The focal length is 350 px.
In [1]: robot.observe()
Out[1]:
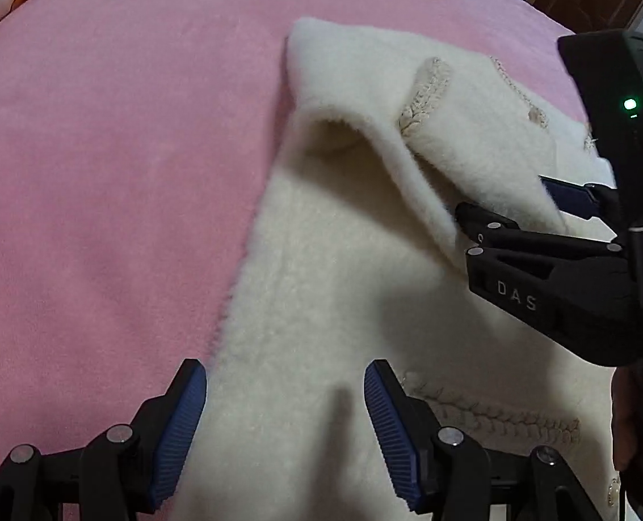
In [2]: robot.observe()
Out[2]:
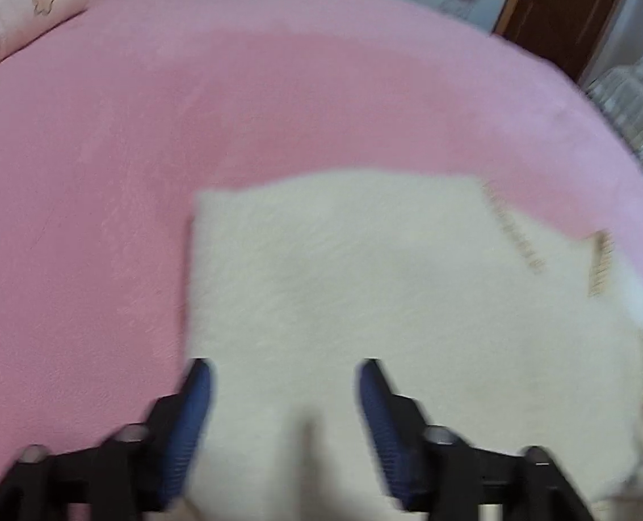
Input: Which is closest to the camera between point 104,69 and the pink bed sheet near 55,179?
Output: the pink bed sheet near 55,179
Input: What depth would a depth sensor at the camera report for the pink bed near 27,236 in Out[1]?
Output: 0.133 meters
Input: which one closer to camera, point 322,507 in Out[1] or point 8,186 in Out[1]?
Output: point 322,507 in Out[1]
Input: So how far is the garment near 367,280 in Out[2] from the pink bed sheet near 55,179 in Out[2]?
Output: 0.242 meters
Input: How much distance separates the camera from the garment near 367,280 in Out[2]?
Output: 0.204 meters
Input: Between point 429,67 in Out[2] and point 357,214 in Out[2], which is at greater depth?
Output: point 429,67 in Out[2]
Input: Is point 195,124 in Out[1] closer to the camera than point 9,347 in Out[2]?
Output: no
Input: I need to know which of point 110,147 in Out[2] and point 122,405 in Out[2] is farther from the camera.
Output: point 110,147 in Out[2]
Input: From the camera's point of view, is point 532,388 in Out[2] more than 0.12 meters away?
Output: yes
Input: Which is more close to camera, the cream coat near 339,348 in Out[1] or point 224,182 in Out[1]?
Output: the cream coat near 339,348 in Out[1]
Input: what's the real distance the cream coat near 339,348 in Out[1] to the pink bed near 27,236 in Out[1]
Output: 0.167 meters
